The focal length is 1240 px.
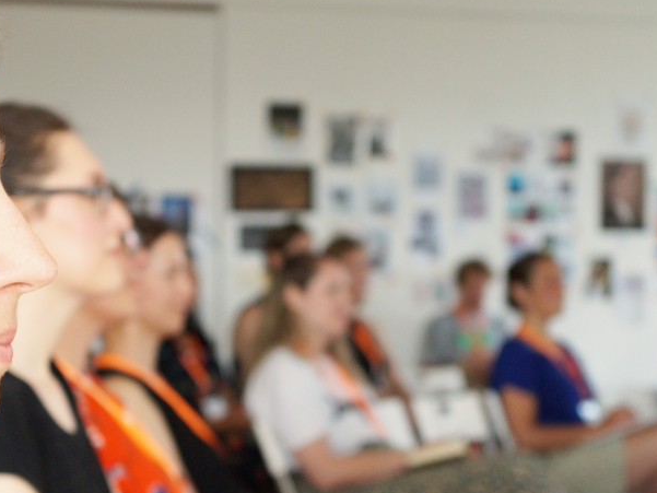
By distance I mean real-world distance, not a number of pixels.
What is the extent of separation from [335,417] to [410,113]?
3044 millimetres

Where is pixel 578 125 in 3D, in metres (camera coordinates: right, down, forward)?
(1.33, -0.64, 6.69)

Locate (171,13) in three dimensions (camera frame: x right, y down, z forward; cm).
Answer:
(-77, -113, 617)

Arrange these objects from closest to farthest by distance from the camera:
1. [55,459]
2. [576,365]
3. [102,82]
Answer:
[55,459] → [576,365] → [102,82]

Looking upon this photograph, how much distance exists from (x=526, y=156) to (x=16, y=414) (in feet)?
17.6

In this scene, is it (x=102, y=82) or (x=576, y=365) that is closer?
(x=576, y=365)

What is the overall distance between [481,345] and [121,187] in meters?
1.99

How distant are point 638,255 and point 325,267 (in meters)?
3.38

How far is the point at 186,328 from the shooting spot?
5322 millimetres

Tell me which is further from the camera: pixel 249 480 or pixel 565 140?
pixel 565 140

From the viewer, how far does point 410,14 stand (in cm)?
644

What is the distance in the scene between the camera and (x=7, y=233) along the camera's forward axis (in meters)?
0.80

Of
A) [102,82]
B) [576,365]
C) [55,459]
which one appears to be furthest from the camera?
[102,82]

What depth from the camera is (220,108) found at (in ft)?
20.5

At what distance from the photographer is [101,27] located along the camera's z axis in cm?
609

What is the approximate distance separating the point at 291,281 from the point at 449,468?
77cm

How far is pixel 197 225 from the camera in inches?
245

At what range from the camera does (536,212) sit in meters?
6.66

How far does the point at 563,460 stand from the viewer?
4223 millimetres

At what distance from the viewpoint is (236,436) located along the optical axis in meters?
4.31

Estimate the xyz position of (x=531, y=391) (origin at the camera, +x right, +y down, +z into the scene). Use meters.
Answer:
(0.73, 0.52, 4.44)

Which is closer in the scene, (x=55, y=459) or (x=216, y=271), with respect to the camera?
(x=55, y=459)

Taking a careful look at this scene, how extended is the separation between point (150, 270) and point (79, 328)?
935mm
